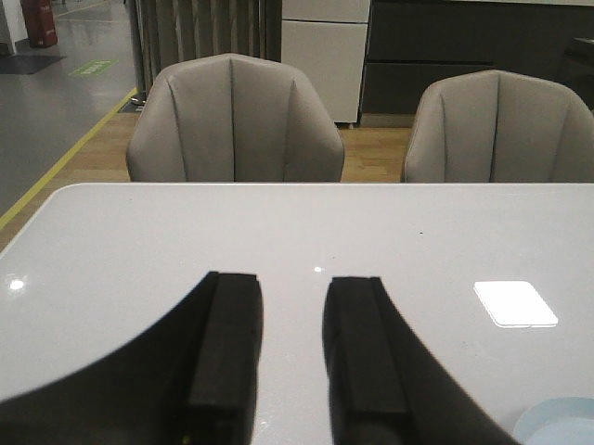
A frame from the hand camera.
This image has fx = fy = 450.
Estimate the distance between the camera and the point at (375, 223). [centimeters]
75.4 cm
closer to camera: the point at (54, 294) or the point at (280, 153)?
the point at (54, 294)
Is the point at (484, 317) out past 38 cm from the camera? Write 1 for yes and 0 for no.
1
